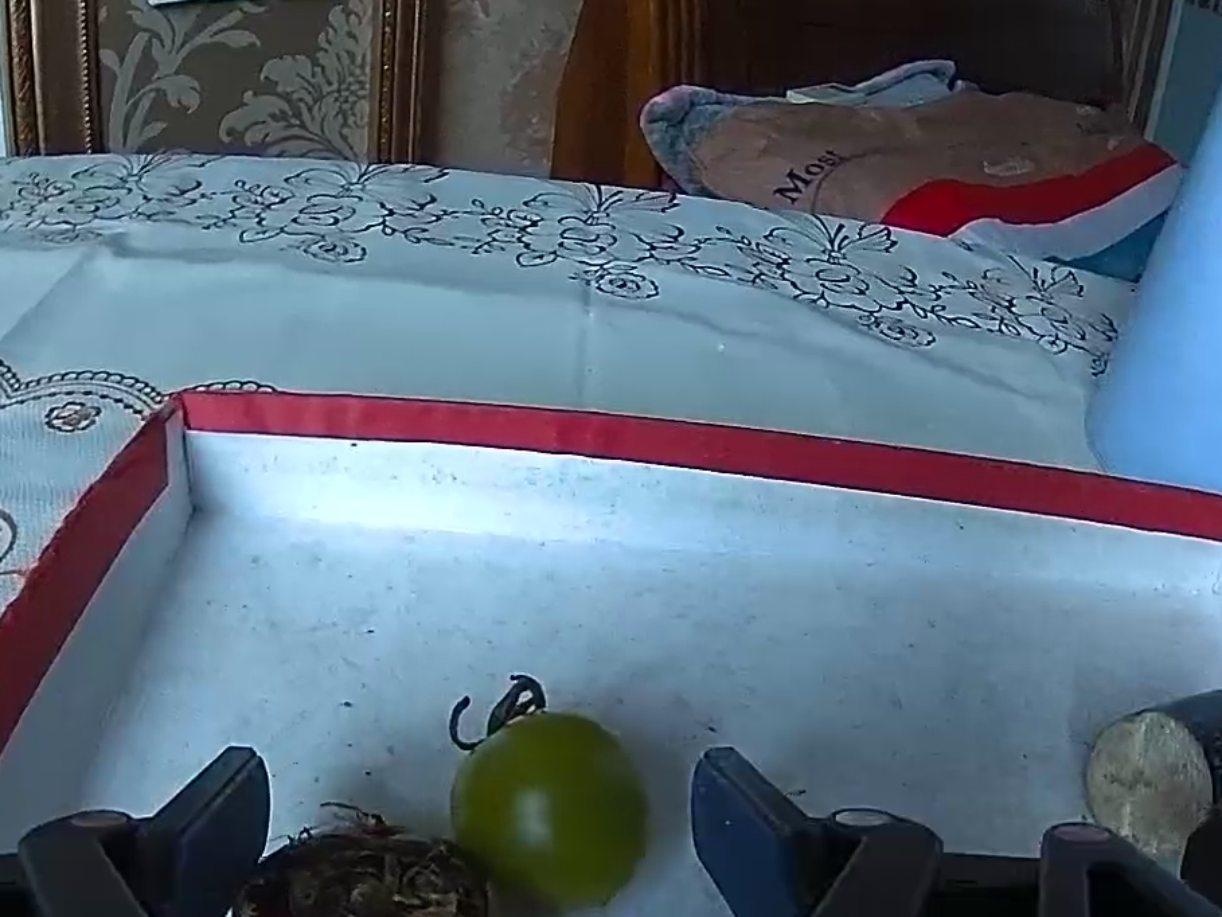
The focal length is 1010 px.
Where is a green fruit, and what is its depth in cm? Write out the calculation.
Location: (547, 806)
Opposite edges: (463, 763), (644, 843)
Apparent size = sqrt((644 - 463)^2 + (843 - 763)^2) = 198 px
Actual size ≈ 3.3 cm
Depth = focal length * actual size / apparent size = 1010 * 3.3 / 198 = 16.8 cm
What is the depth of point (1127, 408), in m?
0.313
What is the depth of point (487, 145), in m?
1.102
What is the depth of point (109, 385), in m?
0.310
